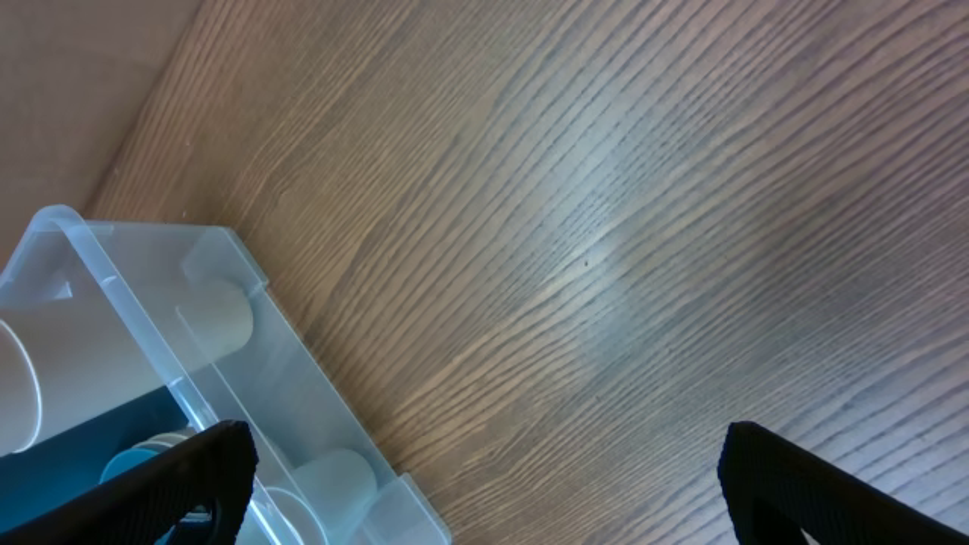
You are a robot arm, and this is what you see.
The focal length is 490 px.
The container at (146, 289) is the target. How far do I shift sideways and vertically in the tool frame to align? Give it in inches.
left by 8.8, down by 2.9
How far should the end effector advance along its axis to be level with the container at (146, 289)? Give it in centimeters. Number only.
21.5
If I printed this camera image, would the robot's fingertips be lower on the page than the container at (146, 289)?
yes
